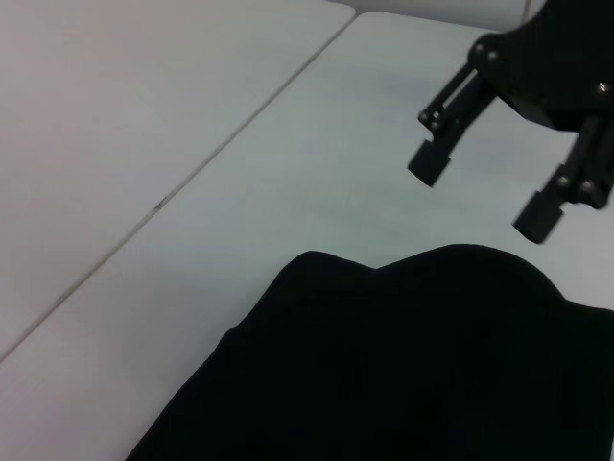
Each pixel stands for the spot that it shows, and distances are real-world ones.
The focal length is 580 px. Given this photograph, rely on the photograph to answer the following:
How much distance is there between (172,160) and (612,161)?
362 millimetres

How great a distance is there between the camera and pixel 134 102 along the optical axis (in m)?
0.58

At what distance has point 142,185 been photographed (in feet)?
1.57

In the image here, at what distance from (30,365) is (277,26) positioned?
0.52 m

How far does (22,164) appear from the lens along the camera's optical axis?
0.50 meters

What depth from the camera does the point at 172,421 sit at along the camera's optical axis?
30.0 centimetres

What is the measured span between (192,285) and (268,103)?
0.26 meters

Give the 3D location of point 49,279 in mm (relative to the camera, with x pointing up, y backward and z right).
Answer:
(-31, -399, -170)

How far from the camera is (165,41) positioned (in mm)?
687

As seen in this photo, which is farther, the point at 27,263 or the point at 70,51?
the point at 70,51

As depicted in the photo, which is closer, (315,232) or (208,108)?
(315,232)

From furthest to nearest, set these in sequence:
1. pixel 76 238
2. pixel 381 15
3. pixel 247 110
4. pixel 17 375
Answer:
1. pixel 381 15
2. pixel 247 110
3. pixel 76 238
4. pixel 17 375

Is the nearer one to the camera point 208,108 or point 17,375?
point 17,375

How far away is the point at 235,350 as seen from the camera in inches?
12.90

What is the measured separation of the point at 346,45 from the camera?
692mm

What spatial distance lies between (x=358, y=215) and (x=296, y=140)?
118 mm

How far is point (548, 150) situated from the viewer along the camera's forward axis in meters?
0.53

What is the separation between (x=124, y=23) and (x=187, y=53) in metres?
0.12

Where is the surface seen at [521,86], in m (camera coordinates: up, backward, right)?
(0.063, -0.252, 0.094)

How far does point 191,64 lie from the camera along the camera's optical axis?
64.4 cm

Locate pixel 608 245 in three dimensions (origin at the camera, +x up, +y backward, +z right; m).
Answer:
(-0.009, -0.433, 0.226)

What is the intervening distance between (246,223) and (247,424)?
184 millimetres

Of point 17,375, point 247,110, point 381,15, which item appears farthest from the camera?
point 381,15
